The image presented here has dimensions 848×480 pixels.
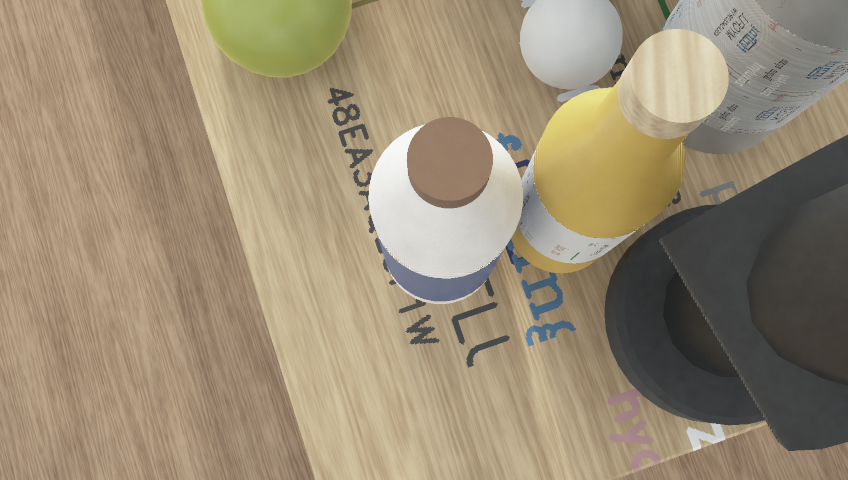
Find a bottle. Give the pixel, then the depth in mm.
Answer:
(617, 152), 297 mm

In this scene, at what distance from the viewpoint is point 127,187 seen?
1.191m

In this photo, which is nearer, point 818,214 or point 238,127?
point 818,214

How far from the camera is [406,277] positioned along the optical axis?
1.315 ft

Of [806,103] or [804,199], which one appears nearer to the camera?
[804,199]

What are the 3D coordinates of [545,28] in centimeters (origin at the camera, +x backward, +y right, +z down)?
(-45.1, 6.5, -11.3)

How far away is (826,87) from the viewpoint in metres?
0.387

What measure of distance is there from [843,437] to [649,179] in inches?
4.53

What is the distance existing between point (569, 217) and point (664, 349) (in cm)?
12.7

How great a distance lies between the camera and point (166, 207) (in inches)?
46.69

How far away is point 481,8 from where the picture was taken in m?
0.507

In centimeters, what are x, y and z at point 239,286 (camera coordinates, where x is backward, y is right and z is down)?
(-116.7, -25.5, 6.4)

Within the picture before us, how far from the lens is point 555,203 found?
350 mm

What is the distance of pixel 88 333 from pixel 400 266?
0.909m

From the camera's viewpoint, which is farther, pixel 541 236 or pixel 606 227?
pixel 541 236

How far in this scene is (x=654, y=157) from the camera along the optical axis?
29.3 cm

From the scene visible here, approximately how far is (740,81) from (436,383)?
22.1 centimetres

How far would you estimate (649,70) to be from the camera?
25.7cm
